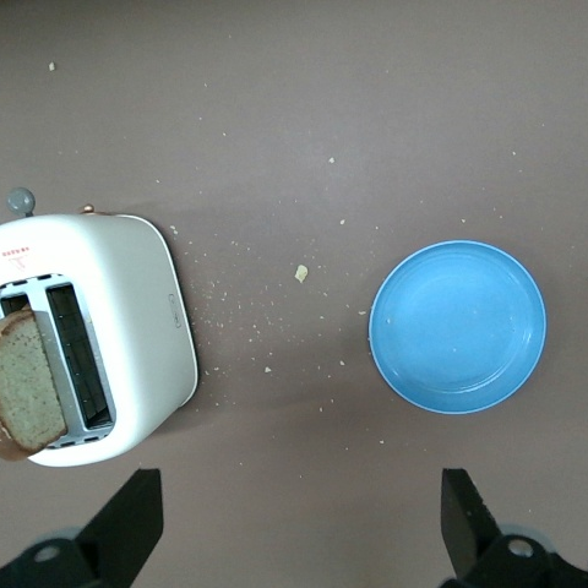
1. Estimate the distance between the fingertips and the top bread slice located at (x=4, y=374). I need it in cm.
30 cm
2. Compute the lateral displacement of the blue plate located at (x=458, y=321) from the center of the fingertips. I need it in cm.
right by 15 cm
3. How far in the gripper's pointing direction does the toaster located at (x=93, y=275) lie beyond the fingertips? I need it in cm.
24 cm
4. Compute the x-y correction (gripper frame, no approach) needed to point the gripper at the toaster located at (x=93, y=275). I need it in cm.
left by 19 cm and up by 6 cm
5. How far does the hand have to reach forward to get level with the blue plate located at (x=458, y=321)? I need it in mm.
386 mm
